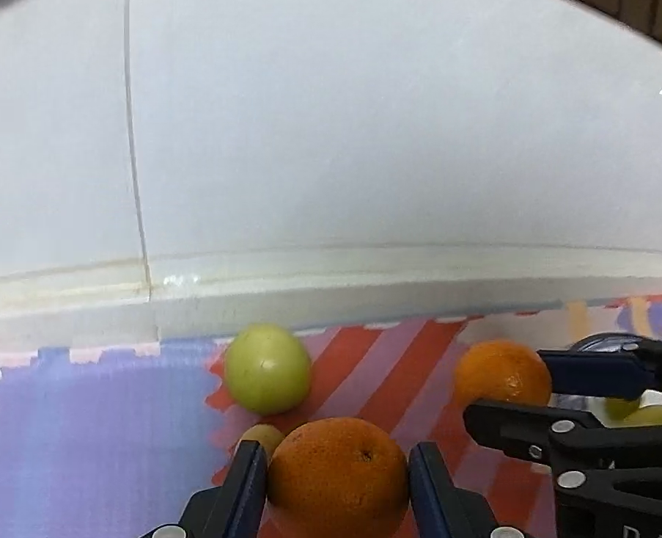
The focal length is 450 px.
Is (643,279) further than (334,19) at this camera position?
Yes

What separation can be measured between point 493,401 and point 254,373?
0.404 ft

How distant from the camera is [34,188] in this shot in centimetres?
21.2

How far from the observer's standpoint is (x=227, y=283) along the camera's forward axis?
10.64 inches

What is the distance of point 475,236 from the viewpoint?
0.30 m

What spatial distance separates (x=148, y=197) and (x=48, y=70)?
9.5cm

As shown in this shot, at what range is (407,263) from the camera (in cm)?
29.7

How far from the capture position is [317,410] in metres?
0.24

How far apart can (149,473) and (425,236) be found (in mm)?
220

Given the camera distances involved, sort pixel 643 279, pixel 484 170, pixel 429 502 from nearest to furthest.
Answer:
pixel 429 502 → pixel 484 170 → pixel 643 279

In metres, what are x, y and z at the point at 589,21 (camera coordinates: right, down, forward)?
(0.164, -0.170, 0.228)

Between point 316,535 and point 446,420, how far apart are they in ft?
0.54

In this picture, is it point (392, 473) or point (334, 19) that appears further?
point (334, 19)

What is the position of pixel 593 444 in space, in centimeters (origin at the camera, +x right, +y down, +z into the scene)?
(7.0, 4.4, 9.8)

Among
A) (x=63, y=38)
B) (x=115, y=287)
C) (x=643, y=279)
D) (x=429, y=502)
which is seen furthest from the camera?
(x=643, y=279)

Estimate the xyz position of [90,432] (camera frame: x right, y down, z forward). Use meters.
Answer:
(-0.134, 0.085, 0.211)

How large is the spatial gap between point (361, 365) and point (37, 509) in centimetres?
20.7

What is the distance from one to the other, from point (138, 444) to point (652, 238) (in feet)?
1.47

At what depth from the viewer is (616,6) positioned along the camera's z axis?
0.29 m

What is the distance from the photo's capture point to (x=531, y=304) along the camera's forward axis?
327 millimetres

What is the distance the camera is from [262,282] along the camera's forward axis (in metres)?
0.27

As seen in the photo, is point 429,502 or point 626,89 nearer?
point 429,502

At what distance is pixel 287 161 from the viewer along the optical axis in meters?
0.25
